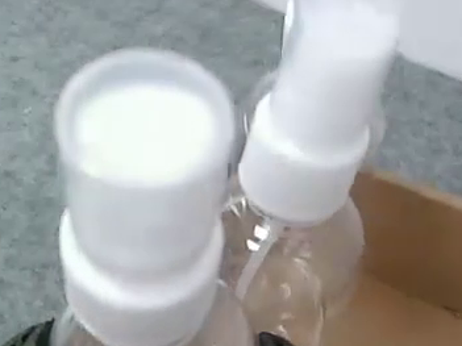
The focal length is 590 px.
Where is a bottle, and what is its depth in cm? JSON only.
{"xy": [294, 229], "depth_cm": 15.0}
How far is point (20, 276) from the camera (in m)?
0.26
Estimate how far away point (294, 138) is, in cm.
12.6
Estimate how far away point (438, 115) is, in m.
0.34
